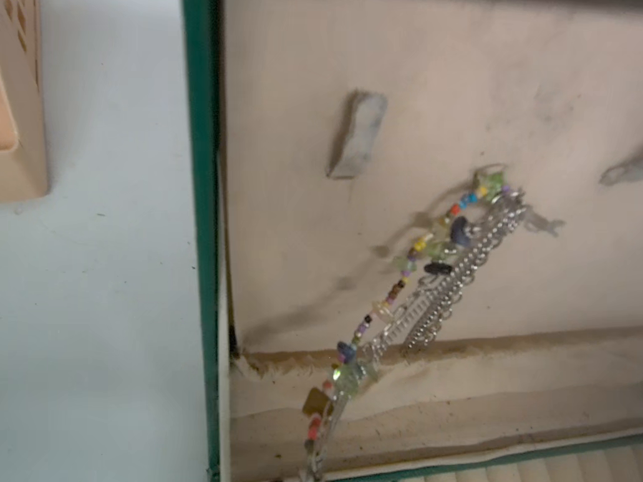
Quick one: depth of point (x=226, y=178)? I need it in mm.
roughly 90 millimetres

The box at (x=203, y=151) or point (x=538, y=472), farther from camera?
point (x=538, y=472)

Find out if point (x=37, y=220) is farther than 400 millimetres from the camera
no

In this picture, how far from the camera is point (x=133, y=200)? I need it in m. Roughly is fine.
roughly 0.25 metres

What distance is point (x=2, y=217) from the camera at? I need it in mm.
roughly 227 millimetres

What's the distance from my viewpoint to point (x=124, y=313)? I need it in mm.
roughly 224 millimetres

